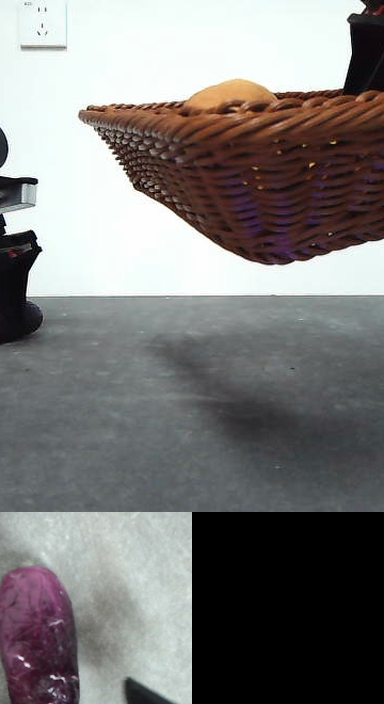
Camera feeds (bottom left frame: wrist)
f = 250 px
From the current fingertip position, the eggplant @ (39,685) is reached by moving 9 mm left, 13 mm up and 20 mm back.
